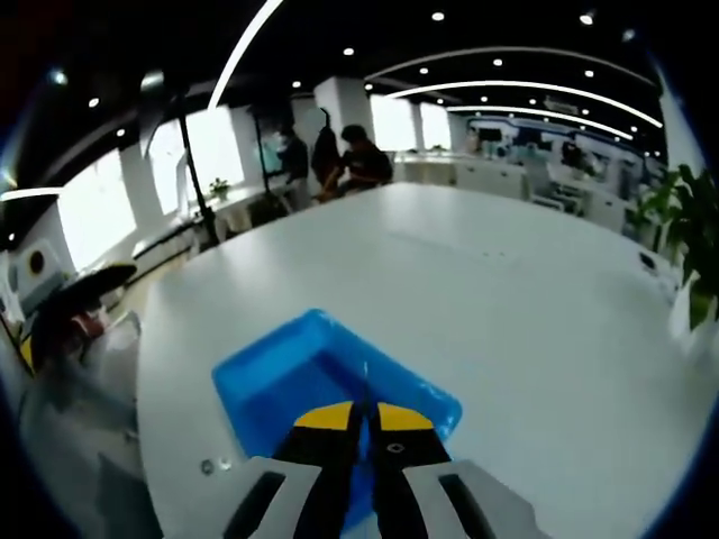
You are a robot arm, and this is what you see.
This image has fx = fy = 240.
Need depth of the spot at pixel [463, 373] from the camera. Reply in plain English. The spot at pixel [463, 373] lies at roughly 204 mm from the camera.
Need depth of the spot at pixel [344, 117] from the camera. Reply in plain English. The spot at pixel [344, 117] lies at roughly 2999 mm from the camera.
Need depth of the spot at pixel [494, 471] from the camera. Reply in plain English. The spot at pixel [494, 471] lies at roughly 118 mm from the camera.
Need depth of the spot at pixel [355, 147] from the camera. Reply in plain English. The spot at pixel [355, 147] lies at roughly 1856 mm from the camera.
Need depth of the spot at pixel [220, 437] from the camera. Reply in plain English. The spot at pixel [220, 437] lies at roughly 163 mm from the camera.
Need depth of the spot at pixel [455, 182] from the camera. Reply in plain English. The spot at pixel [455, 182] lies at roughly 2589 mm from the camera.
